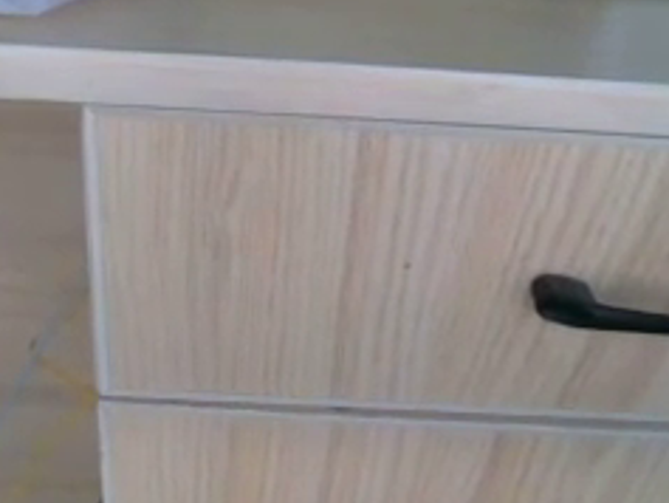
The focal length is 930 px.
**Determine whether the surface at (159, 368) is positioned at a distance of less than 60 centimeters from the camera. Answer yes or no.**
Yes.

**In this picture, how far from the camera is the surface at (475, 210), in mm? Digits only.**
311

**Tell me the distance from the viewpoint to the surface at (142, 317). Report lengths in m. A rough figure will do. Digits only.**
0.33

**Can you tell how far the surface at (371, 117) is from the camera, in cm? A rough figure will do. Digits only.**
28

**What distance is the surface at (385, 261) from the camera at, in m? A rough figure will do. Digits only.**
0.32

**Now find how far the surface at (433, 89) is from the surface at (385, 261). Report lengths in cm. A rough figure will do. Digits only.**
7

